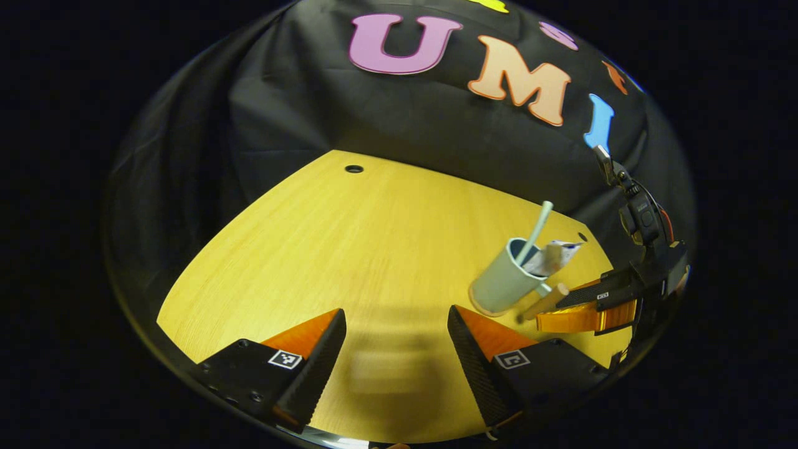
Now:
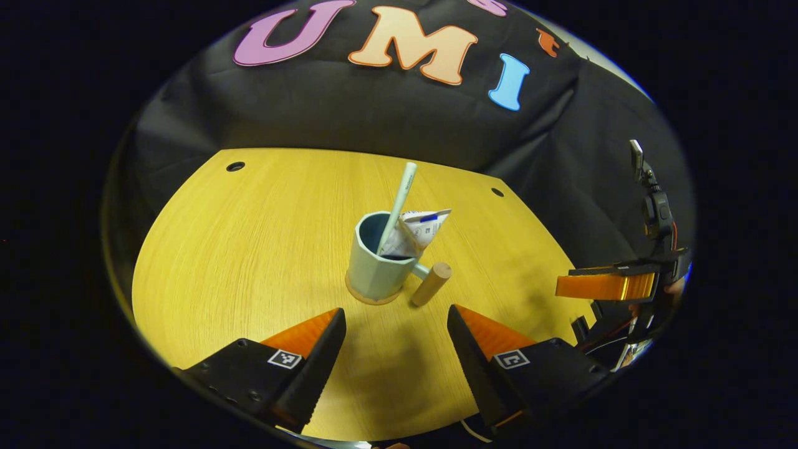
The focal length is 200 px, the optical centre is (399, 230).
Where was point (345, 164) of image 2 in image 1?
[459, 189]
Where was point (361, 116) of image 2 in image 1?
[477, 146]
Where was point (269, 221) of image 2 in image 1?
[398, 228]
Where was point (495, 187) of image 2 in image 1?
[581, 231]
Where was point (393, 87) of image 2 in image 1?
[505, 121]
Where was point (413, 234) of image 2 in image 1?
[559, 257]
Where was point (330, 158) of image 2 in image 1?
[445, 181]
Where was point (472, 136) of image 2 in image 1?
[565, 177]
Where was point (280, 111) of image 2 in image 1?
[402, 127]
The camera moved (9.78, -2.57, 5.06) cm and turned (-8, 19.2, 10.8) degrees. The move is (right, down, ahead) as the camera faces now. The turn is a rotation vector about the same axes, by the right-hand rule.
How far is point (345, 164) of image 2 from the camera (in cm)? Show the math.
In image 1: (459, 189)
Lens distortion: too large to triangulate
Depth ≈ 49.6 cm
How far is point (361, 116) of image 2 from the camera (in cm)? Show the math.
In image 1: (477, 146)
Lens distortion: too large to triangulate
Depth ≈ 46.1 cm
